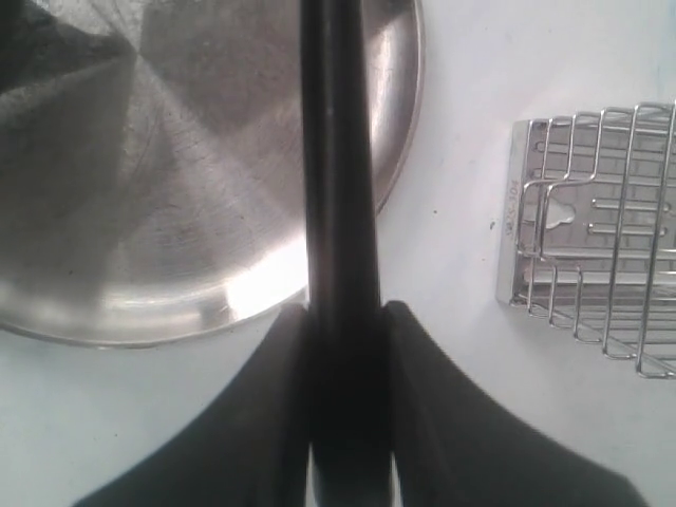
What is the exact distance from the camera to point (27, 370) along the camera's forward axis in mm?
234

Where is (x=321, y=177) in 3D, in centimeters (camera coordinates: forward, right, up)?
(11.3, -0.3, 1.1)

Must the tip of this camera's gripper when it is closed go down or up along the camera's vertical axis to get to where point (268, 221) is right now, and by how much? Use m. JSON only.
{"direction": "up", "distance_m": 0.038}

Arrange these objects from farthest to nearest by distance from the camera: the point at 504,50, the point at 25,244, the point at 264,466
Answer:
the point at 504,50, the point at 25,244, the point at 264,466

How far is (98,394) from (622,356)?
0.952ft

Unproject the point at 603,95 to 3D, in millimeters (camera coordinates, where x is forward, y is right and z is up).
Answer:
(300, 152, 77)

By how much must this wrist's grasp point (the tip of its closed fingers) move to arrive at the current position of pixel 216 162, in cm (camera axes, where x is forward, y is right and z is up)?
(12.5, -5.8, 6.6)

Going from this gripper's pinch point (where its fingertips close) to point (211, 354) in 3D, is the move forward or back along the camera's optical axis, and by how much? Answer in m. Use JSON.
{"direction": "forward", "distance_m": 0.136}

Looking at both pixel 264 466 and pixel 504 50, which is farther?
pixel 504 50

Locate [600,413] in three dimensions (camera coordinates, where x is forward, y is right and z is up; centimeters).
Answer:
(31.8, 15.9, -11.1)

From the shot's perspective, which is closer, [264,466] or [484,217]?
[264,466]

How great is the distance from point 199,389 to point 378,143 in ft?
0.498

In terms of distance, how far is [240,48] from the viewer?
244mm

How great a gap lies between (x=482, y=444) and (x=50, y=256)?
0.221 meters

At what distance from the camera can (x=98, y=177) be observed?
0.233 meters

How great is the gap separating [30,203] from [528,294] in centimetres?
25.1

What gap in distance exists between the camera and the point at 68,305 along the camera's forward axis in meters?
0.236

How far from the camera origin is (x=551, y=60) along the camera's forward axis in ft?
0.953

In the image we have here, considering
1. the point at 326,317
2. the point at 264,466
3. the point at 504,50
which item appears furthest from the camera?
the point at 504,50

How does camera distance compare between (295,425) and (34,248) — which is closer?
(295,425)

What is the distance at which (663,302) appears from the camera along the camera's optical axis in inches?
12.49

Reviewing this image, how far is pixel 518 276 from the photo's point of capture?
29.3 centimetres

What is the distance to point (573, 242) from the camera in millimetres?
301

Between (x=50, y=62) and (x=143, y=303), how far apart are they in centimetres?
11.2

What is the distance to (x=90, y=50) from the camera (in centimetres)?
22.8

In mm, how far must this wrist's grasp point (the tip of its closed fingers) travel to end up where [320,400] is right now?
40

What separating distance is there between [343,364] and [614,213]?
10.41 inches
